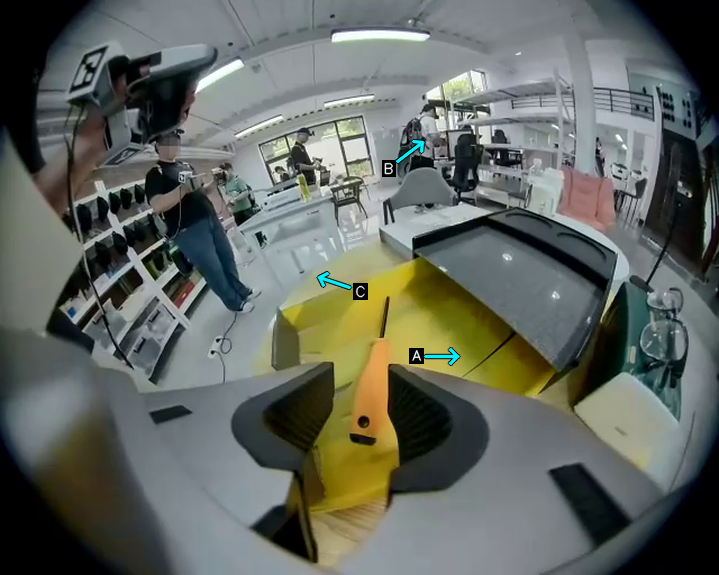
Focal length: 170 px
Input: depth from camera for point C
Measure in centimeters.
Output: about 34.6 centimeters
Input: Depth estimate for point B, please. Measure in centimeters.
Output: about 185.8 centimeters
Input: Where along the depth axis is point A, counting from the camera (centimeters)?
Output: about 14.9 centimeters
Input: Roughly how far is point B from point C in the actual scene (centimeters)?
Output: about 260.0 centimeters
